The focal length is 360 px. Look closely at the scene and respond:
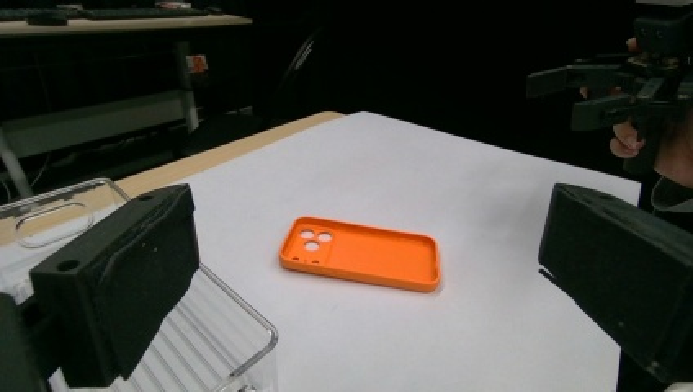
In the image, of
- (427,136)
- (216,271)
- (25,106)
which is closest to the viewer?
(216,271)

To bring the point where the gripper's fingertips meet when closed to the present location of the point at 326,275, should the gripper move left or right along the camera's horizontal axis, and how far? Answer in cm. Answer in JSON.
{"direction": "left", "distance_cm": 2.9}

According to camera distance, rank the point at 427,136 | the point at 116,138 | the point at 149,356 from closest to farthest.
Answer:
1. the point at 149,356
2. the point at 427,136
3. the point at 116,138

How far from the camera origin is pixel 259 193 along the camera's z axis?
45.7cm

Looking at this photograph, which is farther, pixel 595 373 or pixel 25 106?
pixel 25 106

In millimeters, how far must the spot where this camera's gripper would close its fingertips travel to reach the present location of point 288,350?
194

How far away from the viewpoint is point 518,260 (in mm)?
368

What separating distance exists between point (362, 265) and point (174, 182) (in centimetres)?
32.0

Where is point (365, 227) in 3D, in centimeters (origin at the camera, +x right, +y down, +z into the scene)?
(2.1, 3.4, 38.7)

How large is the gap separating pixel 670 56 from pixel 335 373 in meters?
0.380

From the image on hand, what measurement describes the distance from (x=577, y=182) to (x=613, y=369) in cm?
33.8

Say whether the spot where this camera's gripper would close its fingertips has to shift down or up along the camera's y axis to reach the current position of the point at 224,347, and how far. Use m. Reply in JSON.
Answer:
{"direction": "down", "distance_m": 0.106}

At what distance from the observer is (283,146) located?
0.587 m

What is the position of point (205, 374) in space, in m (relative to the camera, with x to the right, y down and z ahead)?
(-0.098, 0.124, 0.244)

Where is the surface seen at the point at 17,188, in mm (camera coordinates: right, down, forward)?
(-1256, -30, 1343)

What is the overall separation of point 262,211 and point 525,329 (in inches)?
11.59

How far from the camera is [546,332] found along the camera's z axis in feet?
0.951

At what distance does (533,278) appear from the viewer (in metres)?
0.345

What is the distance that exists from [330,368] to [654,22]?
0.394 metres

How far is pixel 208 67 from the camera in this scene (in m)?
1.877

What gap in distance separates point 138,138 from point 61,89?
1.893 feet

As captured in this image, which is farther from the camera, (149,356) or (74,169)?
(74,169)

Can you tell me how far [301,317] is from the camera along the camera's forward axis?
292 millimetres

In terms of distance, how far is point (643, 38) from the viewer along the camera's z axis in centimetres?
32.2

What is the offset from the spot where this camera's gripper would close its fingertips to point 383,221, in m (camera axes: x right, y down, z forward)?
(0.034, 0.022, 0.304)

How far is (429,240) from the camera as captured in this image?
377 millimetres

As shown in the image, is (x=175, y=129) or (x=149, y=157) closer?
(x=149, y=157)
